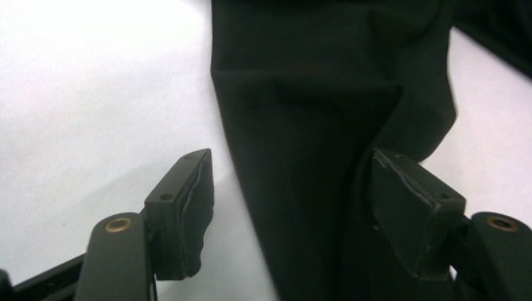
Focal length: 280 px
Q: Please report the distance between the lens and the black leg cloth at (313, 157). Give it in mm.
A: Estimated at 117 millimeters.
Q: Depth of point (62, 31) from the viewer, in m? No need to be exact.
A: The depth is 0.14 meters.
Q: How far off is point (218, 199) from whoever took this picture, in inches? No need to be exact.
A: About 5 inches from the camera.
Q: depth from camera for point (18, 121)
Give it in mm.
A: The depth is 118 millimeters.
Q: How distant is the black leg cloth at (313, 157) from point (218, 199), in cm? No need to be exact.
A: Around 4 centimeters.
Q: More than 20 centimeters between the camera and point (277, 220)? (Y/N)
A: N
